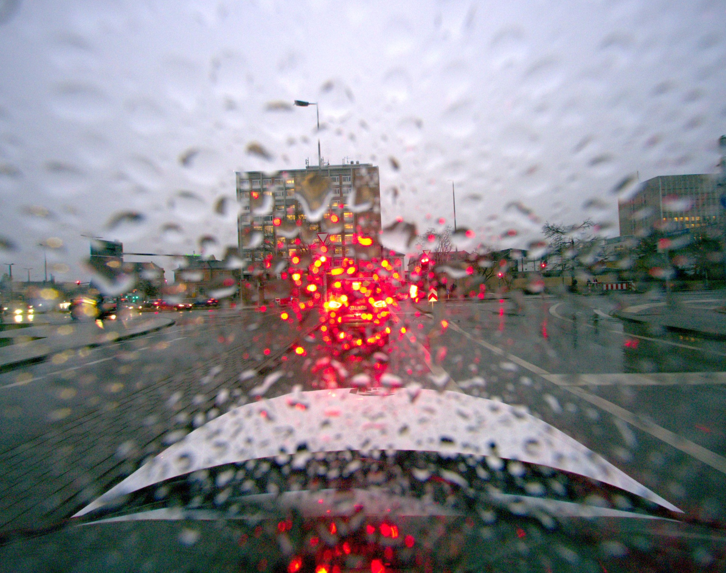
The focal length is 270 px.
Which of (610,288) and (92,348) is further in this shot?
(610,288)

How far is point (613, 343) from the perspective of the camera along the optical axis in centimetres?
675

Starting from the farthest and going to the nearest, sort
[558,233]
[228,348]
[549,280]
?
[549,280] → [558,233] → [228,348]

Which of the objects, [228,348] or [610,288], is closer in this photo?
[228,348]

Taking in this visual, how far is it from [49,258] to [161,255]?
55832mm

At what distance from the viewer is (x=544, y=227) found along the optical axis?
48324 mm

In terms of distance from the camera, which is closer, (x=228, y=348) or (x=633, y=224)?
(x=228, y=348)

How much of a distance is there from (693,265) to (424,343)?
10305 millimetres

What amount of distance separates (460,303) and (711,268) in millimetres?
8635

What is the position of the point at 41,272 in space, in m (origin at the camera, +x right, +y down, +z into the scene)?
(-65.41, -2.53, 54.37)

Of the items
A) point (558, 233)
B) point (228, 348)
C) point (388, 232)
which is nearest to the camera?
point (228, 348)

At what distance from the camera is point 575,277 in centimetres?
4935

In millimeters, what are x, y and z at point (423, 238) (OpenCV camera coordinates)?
(3722, -3108, 18300)

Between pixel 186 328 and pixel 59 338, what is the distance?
50.5m

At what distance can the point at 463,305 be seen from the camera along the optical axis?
14.8 meters

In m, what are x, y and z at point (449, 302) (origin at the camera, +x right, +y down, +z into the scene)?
(4.52, 0.96, 15.03)

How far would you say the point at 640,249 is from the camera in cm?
876

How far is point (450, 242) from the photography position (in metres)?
15.0

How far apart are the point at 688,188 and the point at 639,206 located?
1.07 metres

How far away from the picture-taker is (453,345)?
1465cm

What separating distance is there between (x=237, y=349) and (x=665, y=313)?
1526 centimetres

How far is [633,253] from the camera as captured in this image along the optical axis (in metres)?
8.88

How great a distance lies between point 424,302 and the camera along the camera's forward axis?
50.2 ft
